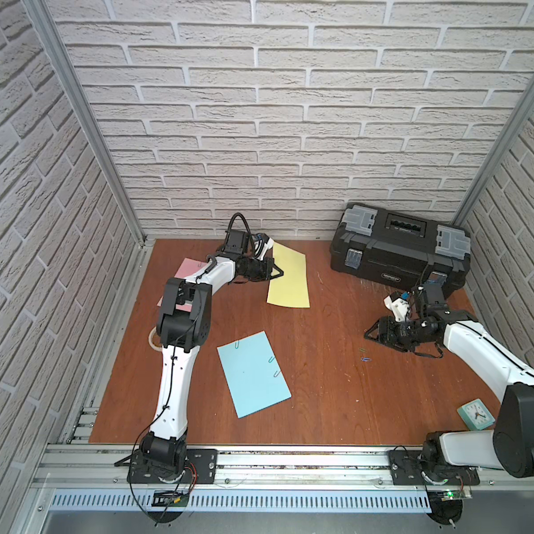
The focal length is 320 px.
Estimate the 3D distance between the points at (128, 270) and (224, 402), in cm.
62.7
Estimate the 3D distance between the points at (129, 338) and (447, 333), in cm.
85.3
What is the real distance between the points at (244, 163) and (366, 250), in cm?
47.5
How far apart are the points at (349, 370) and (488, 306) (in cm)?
51.9
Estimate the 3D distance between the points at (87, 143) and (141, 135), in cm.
15.1
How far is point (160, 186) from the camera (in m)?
1.094
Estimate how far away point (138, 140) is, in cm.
96.6
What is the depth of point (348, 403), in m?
0.854
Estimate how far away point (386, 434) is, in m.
0.809
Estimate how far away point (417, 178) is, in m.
1.074
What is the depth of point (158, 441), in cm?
65.3
